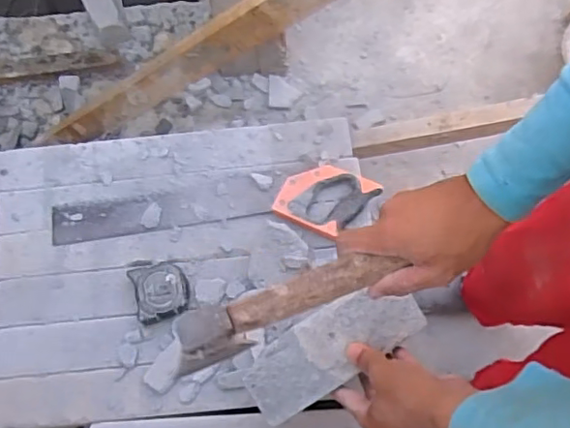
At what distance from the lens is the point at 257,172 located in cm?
93.1

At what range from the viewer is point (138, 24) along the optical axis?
4.746 feet

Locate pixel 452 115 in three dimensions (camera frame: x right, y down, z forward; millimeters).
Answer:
(320, -188, 1100)

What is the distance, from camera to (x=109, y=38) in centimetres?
143.8

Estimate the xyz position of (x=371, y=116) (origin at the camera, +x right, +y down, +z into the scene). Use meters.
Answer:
(0.205, -0.232, 1.371)

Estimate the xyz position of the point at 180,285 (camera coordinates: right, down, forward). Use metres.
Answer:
(-0.152, 0.103, 0.836)

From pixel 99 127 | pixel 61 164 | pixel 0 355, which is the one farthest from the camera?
pixel 99 127

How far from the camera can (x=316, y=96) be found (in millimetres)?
1392

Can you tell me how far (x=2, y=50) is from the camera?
1428 millimetres

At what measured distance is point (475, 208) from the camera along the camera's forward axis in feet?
1.48

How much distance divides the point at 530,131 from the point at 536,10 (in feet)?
4.09

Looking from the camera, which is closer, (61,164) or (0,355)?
(0,355)

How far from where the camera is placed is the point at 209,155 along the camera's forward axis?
3.083 feet

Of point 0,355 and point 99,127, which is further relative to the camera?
point 99,127

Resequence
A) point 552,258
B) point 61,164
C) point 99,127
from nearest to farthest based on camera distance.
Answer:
point 552,258
point 61,164
point 99,127

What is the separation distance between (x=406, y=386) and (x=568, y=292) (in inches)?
8.51

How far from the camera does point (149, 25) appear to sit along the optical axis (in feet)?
4.75

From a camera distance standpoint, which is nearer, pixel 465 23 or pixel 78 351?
pixel 78 351

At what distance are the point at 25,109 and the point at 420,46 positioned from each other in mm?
972

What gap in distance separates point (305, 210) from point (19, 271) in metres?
0.45

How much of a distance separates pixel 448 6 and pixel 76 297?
1153 mm

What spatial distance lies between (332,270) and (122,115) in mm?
715

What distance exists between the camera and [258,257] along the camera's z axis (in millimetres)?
846
